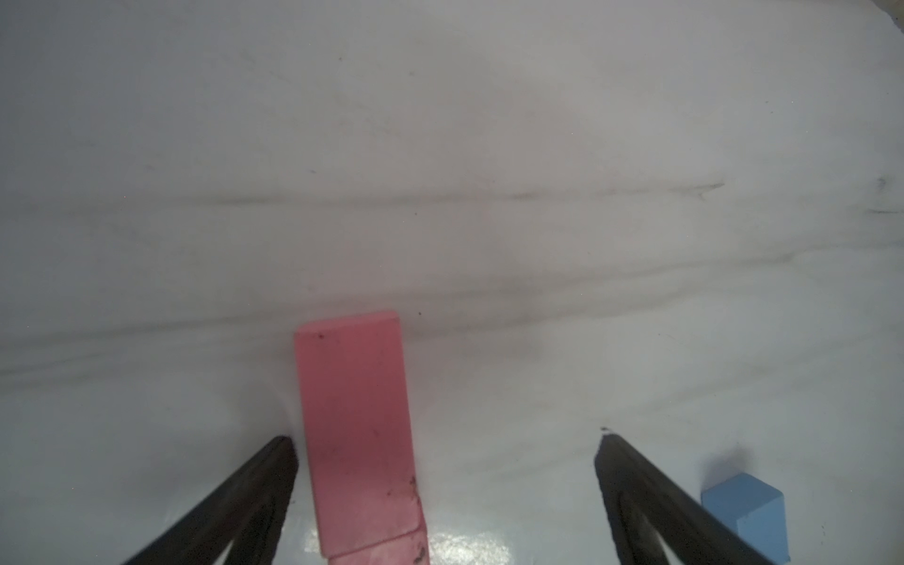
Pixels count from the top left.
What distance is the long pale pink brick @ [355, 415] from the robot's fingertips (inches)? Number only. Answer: 1.2
